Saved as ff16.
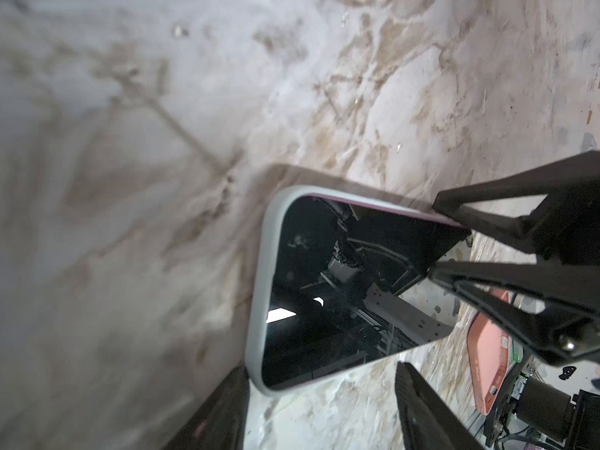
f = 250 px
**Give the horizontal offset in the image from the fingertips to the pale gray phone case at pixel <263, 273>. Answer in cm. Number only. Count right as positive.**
-2.0

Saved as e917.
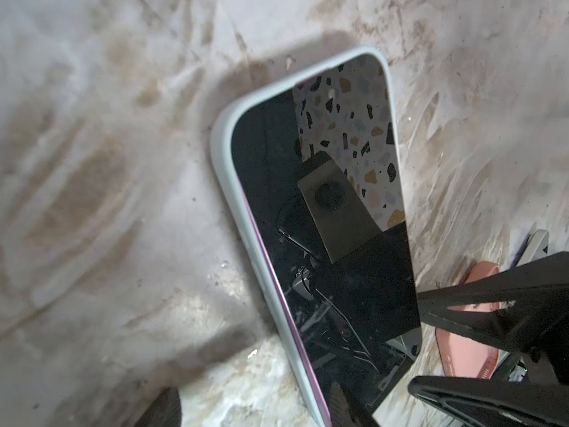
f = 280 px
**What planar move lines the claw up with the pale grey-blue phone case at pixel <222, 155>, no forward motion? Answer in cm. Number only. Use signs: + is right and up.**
-0.8, 7.3

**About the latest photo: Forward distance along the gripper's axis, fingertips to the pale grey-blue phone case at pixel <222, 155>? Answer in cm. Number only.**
2.2

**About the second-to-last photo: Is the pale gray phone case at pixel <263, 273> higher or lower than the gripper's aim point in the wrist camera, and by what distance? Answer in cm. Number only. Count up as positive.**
3.6

